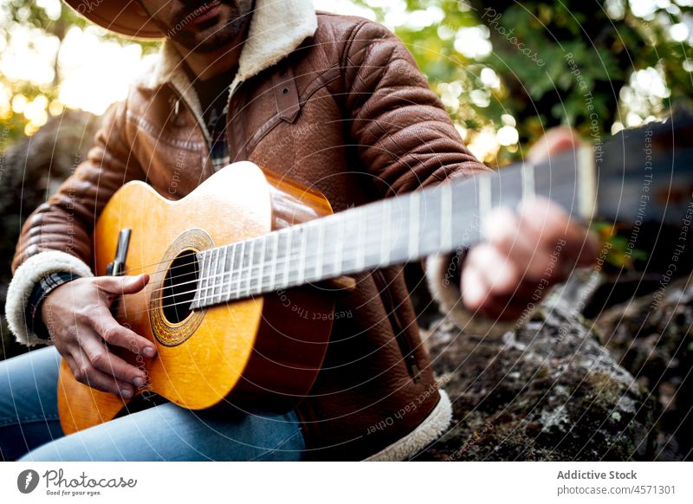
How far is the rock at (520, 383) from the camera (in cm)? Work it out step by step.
Endpoints: (413, 459), (652, 457)
Actual span: about 36.0 cm
Span in pixels = sqrt((652 - 413)^2 + (459 - 457)^2) = 239 px
Focal length: about 560 px
Distance = focal length * actual span / span in pixels = 560 * 36.0 / 239 = 84.4 cm
